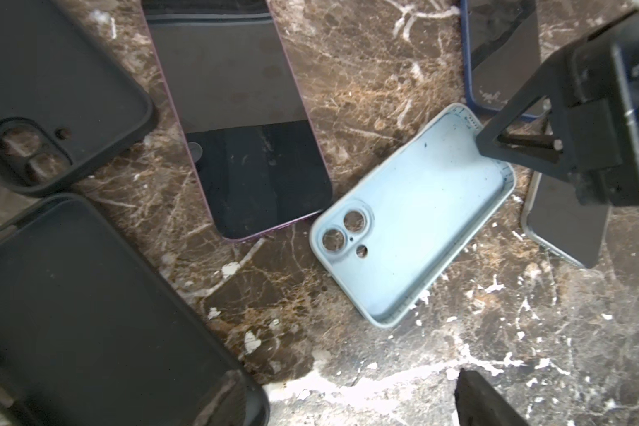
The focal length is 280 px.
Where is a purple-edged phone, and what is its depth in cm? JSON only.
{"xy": [231, 86], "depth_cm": 16.3}
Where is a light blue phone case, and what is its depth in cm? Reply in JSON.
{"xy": [427, 198], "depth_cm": 19.1}
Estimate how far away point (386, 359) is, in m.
0.17
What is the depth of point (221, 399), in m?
0.08
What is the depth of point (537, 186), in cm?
21.2
